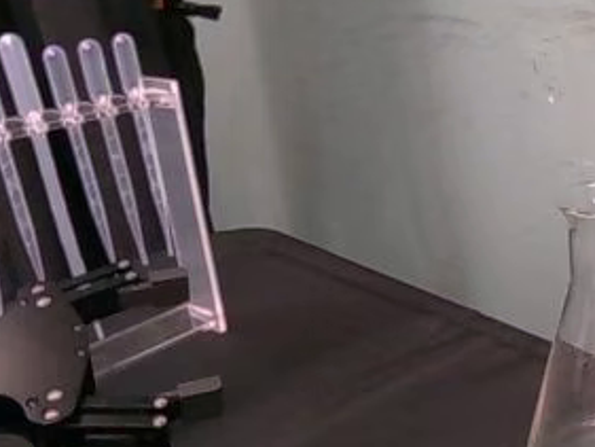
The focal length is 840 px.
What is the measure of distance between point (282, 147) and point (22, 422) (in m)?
1.005

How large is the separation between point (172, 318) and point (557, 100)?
44.4 cm

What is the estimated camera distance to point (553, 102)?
2.738 ft

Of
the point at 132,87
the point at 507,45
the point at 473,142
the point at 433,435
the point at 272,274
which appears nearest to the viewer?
the point at 433,435

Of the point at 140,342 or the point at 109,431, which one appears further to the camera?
the point at 140,342

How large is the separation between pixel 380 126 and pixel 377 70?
0.075 metres

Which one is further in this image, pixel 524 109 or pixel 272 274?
pixel 524 109

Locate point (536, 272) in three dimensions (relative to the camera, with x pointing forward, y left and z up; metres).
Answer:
(0.936, -0.277, -0.056)

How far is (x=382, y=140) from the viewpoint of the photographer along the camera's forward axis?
1115 mm

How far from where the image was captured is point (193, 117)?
1.240 m

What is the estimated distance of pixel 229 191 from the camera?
5.163ft

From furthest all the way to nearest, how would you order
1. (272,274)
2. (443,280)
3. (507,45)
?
(443,280) > (507,45) > (272,274)

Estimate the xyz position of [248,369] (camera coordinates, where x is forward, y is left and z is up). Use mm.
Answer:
(593, 32, -102)

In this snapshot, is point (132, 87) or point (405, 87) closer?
point (132, 87)

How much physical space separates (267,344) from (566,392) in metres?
0.279

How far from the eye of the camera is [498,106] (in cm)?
90.5

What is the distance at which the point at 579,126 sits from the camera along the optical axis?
81.5 centimetres

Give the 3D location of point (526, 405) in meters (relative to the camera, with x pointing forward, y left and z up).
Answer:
(0.487, -0.138, -0.110)

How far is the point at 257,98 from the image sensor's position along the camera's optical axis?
137.4cm

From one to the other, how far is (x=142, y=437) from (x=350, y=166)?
2.849ft

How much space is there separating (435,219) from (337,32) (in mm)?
283

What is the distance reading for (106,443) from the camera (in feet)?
1.191

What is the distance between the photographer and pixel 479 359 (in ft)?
1.796
